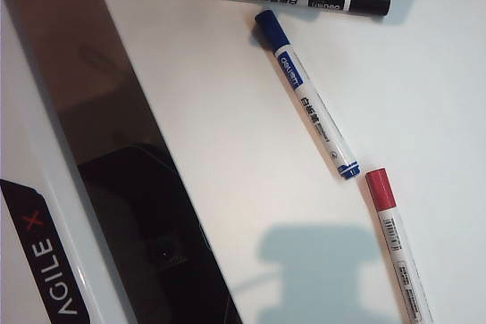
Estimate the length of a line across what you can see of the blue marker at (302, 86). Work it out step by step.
Actual span ≈ 14.5 cm
Opposite edges: (261, 12), (352, 176)
Span in pixels = sqrt((352 - 261)^2 + (176 - 12)^2) = 188 px
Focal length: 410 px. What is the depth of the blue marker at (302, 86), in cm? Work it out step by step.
Distance = focal length * actual span / span in pixels = 410 * 14.5 / 188 = 31.6 cm
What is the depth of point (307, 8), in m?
0.33
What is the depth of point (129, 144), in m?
1.09
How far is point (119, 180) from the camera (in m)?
0.96
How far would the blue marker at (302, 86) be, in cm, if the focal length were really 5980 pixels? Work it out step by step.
Distance = focal length * actual span / span in pixels = 5980 * 14.5 / 188 = 461.2 cm
